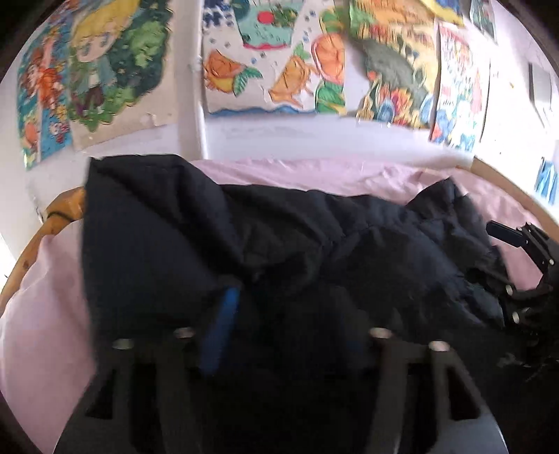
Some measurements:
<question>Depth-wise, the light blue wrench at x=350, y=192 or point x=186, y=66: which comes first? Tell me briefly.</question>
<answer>I don't see the light blue wrench anywhere in the frame.</answer>
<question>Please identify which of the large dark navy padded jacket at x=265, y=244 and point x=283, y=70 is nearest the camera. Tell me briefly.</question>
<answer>It's the large dark navy padded jacket at x=265, y=244.</answer>
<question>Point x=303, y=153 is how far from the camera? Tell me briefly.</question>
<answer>Roughly 41.0 cm from the viewpoint.</answer>
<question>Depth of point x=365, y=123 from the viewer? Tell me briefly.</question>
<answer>Close to 38.8 cm.</answer>
